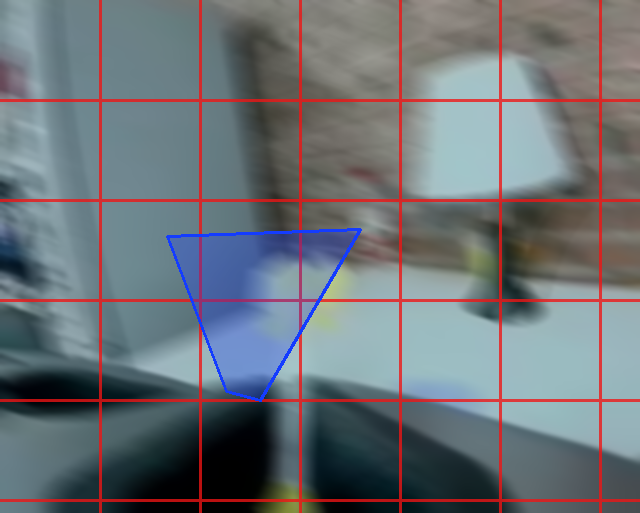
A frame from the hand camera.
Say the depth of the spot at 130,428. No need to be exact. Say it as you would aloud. seven centimetres
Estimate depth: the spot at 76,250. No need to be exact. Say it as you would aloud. seventy-one centimetres
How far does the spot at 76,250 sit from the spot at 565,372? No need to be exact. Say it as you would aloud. eighty-seven centimetres
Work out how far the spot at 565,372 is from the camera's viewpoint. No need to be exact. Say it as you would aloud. thirty-eight centimetres
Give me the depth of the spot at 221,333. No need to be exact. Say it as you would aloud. sixty-four centimetres
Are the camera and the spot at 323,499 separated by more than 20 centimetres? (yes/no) no
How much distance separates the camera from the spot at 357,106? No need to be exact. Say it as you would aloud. seventy-seven centimetres
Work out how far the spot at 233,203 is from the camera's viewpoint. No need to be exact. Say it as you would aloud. ninety-seven centimetres
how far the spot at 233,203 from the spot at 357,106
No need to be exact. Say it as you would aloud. forty-two centimetres
